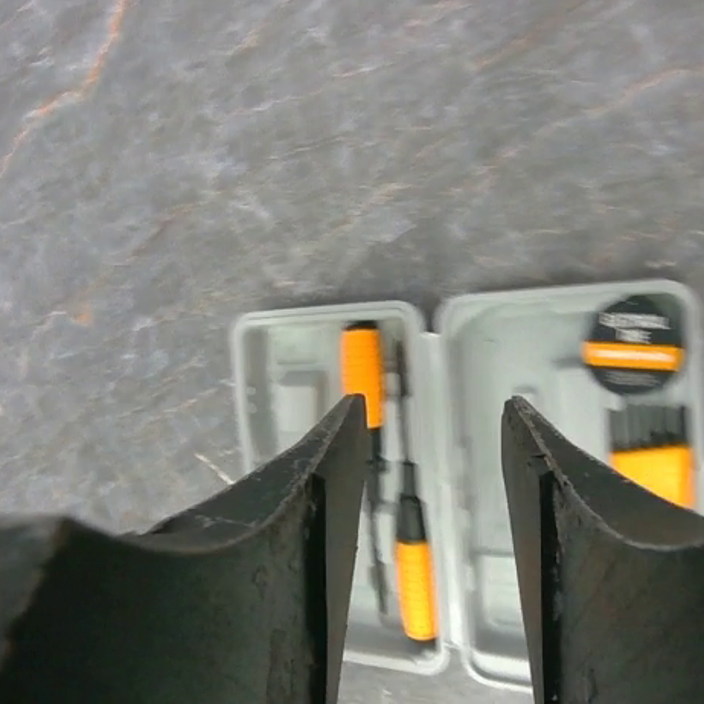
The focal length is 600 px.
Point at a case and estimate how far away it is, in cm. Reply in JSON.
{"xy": [499, 345], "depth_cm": 30.8}
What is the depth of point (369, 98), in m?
0.328
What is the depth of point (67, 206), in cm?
42.0
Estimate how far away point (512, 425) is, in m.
0.126
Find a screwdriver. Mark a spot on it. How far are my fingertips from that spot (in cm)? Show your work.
Where the fingertips would meet: pixel (432, 411), depth ≈ 14.9 cm
Screwdriver: pixel (415, 566), depth ≈ 31.5 cm
Ahead = object depth - fingertip depth = 31.5 - 14.9 = 16.6 cm
Right of the fingertips ≈ -1.1 cm
Down from the fingertips ≈ 10.1 cm
Distance = √(ahead² + right² + down²) = √(16.6² + (-1.1)² + 10.1²) = 19.5 cm
